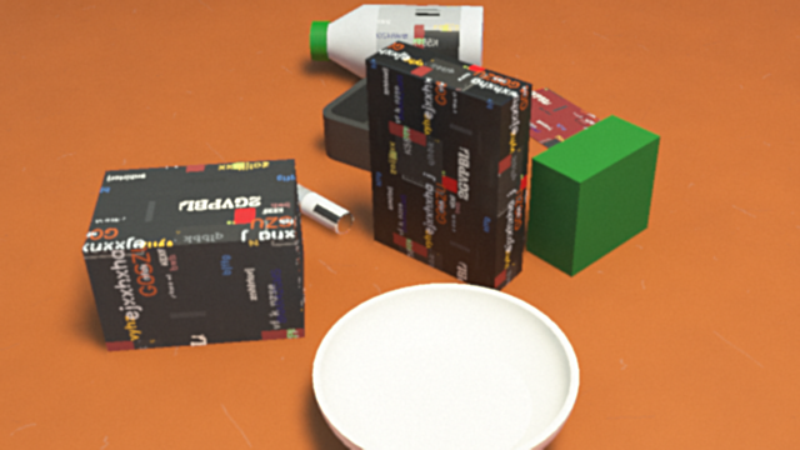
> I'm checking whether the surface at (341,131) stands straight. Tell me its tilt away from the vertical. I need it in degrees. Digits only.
0
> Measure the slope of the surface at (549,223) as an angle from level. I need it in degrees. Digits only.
90
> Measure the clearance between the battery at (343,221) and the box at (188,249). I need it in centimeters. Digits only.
2.4
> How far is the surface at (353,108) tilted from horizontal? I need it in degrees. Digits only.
90
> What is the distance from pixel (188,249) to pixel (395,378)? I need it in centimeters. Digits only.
12.0
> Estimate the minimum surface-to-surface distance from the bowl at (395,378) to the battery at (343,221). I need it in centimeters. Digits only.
9.8
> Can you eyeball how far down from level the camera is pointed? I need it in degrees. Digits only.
35
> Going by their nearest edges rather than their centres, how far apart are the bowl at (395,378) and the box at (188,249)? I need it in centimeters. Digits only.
3.0
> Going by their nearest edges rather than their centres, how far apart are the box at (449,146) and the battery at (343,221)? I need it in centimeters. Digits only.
1.9
